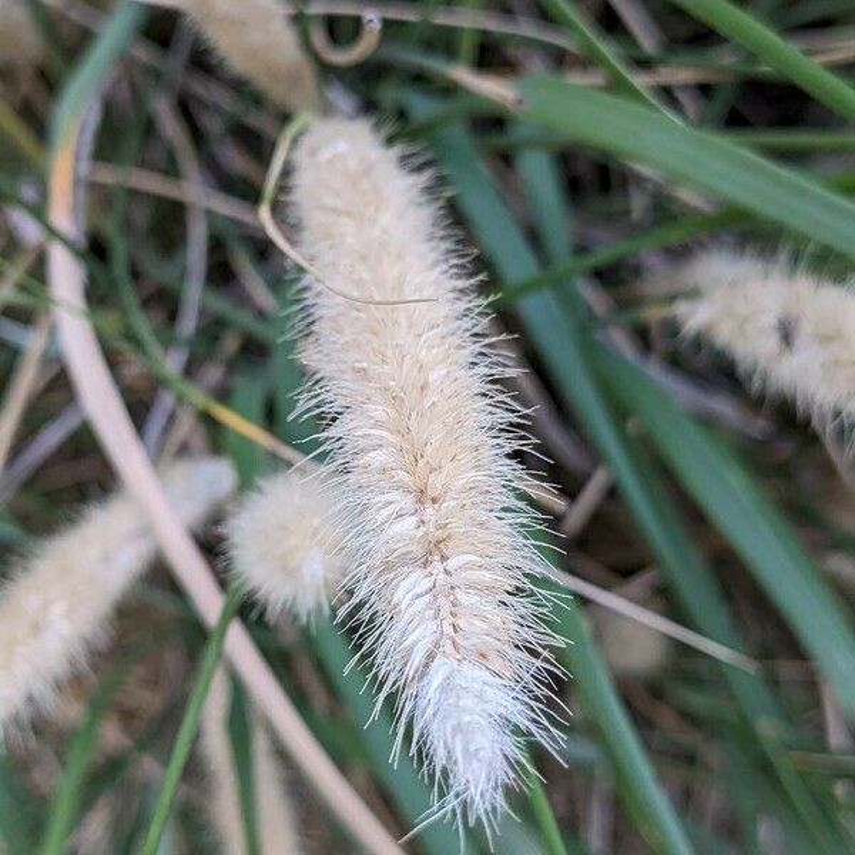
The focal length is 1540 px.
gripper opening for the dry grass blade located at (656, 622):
0.2 cm.
